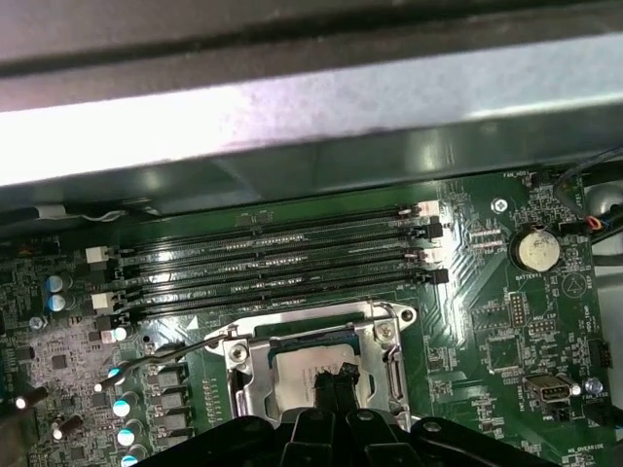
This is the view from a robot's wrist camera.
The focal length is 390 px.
Pixel (427, 252) — depth?
Answer: roughly 17.1 cm
Pixel (535, 367) — depth?
Answer: roughly 19.0 cm
Pixel (473, 160) — depth?
Answer: roughly 14.8 cm
